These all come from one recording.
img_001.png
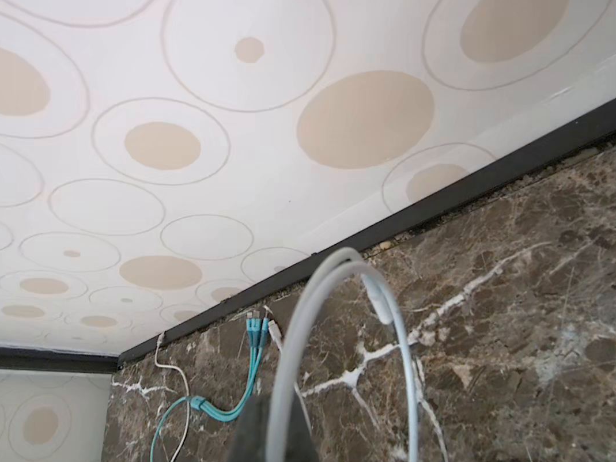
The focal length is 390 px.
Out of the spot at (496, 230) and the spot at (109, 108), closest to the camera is the spot at (109, 108).
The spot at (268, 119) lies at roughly 28cm from the camera.
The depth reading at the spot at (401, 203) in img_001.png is 39cm.
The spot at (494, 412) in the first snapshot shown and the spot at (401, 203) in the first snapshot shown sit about 18cm from each other.
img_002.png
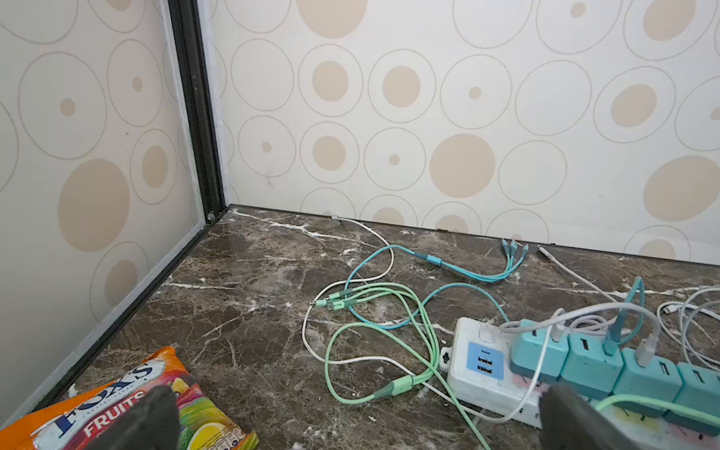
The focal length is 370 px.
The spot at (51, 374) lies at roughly 41cm from the camera.
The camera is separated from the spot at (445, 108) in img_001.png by 29cm.
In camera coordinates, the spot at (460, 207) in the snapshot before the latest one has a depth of 34cm.
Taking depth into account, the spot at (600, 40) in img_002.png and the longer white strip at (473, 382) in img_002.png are 45cm apart.
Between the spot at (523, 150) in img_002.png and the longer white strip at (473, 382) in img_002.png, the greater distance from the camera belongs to the spot at (523, 150) in img_002.png.
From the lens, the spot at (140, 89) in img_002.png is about 48cm away.
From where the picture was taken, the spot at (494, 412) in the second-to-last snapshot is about 29cm away.
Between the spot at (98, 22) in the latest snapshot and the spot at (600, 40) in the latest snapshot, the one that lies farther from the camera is the spot at (600, 40) in the latest snapshot.
